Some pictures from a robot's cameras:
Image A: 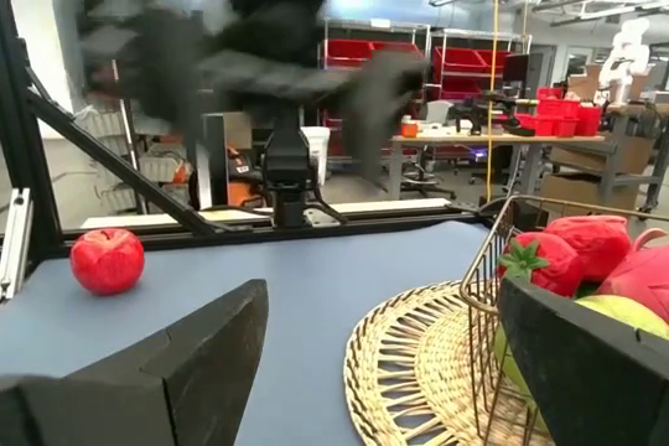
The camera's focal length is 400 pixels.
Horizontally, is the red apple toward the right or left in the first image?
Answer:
left
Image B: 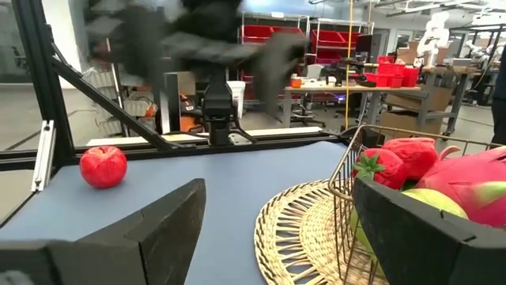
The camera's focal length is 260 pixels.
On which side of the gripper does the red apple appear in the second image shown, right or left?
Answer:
left
